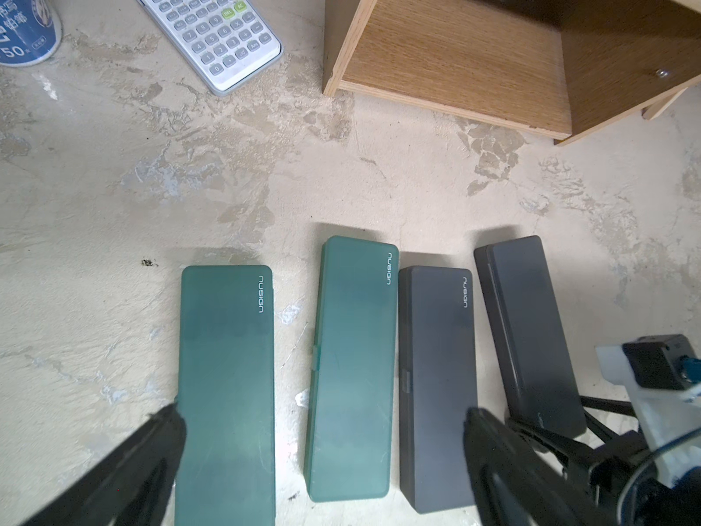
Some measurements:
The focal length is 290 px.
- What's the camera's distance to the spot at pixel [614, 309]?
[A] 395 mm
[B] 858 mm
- A
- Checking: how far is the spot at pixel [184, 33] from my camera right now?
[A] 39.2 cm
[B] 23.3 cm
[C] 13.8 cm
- B
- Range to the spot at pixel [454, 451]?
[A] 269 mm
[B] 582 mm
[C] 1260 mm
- A
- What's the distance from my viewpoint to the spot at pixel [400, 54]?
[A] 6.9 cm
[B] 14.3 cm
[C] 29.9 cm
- C
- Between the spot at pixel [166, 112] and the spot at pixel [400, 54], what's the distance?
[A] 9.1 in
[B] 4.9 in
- A
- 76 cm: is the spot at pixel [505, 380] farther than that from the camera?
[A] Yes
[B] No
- B
